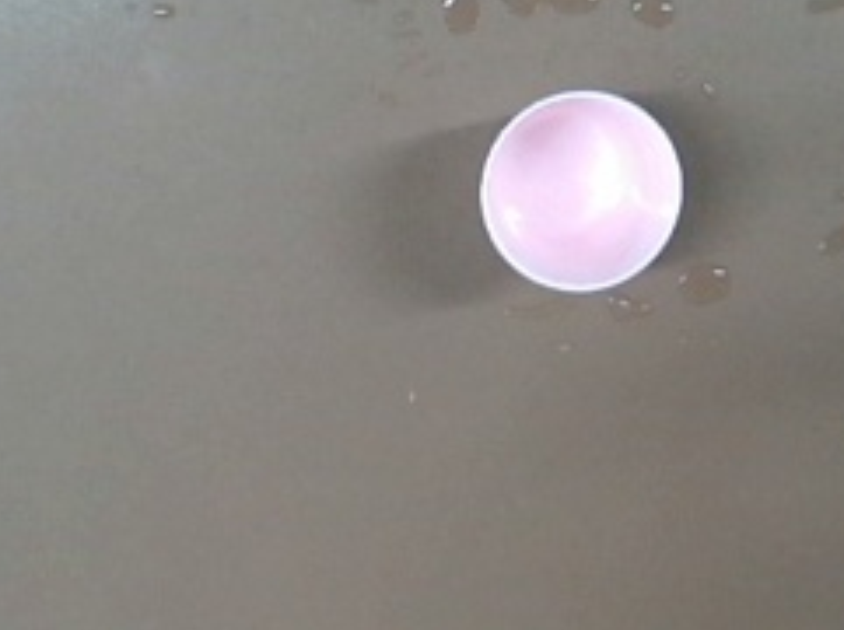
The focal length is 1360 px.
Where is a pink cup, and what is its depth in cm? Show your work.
Position in the image: (583, 173)
Endpoints: (511, 262), (652, 121)
Size in the image = √((652 - 511)² + (262 - 121)²) = 199 px
Actual size ≈ 8.2 cm
Depth = focal length × actual size / size in the image = 1360 × 8.2 / 199 = 56.0 cm
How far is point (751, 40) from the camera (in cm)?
58.9
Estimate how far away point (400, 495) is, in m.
0.64
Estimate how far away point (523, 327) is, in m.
0.62
